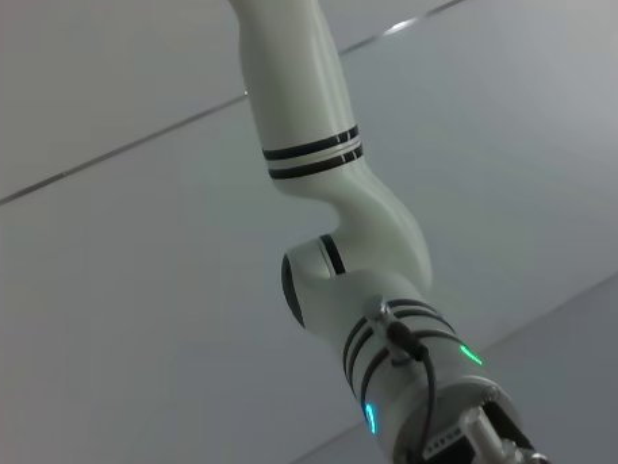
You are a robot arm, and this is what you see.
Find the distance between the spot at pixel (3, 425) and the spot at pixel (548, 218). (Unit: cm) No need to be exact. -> approximately 64 cm
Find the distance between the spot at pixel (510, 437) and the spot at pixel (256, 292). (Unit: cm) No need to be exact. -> approximately 56 cm
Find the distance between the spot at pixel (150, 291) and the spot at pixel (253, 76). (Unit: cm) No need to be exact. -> approximately 44 cm
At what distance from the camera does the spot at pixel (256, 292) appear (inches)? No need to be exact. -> approximately 35 in
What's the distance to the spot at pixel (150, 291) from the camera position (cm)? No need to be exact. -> approximately 85 cm
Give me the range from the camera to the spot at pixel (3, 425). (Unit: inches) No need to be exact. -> approximately 33 in
